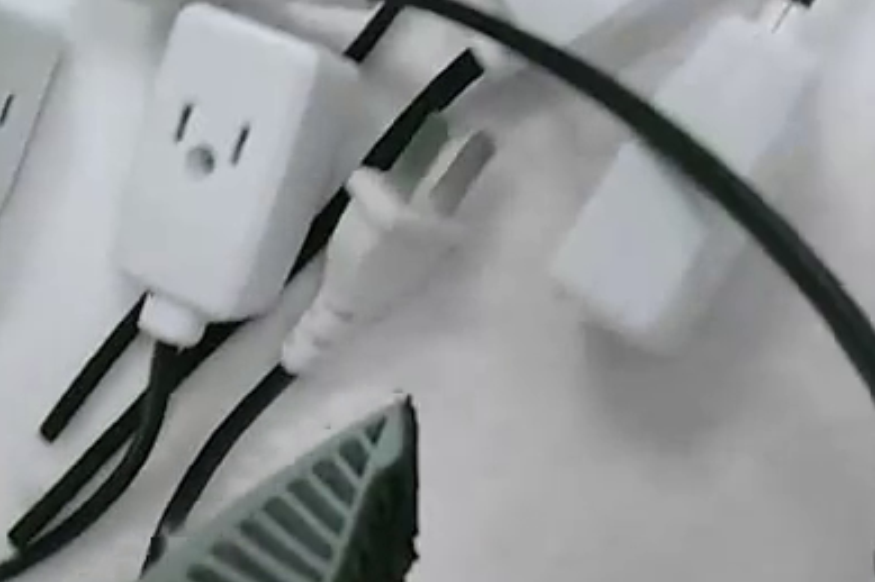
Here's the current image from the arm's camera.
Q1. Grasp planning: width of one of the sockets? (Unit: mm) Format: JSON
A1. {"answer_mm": 31}

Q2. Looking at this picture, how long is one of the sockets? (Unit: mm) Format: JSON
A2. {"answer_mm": 47}

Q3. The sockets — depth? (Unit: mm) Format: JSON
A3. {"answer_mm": 160}

